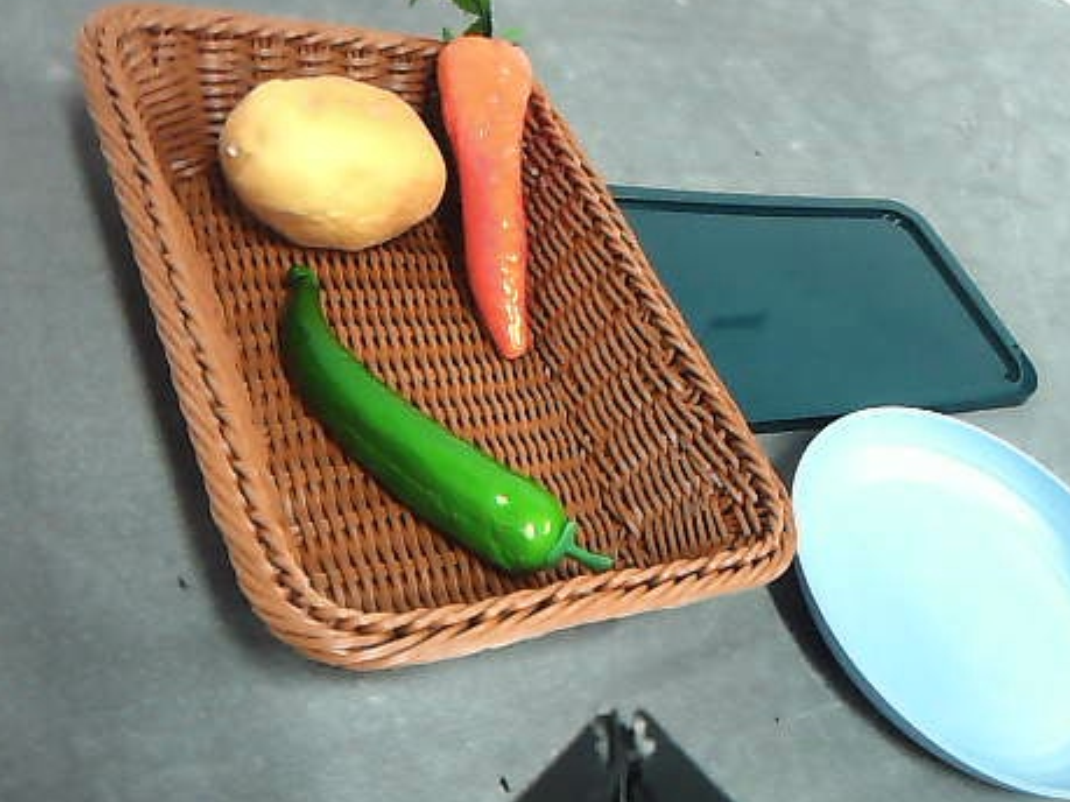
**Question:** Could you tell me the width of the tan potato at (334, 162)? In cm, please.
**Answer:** The tan potato at (334, 162) measures 8.5 centimeters across.

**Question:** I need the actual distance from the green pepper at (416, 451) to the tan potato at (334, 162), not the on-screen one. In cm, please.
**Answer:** The segment joining the green pepper at (416, 451) and the tan potato at (334, 162) has a length of 12.1 centimeters.

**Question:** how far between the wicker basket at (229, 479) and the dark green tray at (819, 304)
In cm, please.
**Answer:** The dark green tray at (819, 304) lies at a distance from the wicker basket at (229, 479) of about 36.4 centimeters.

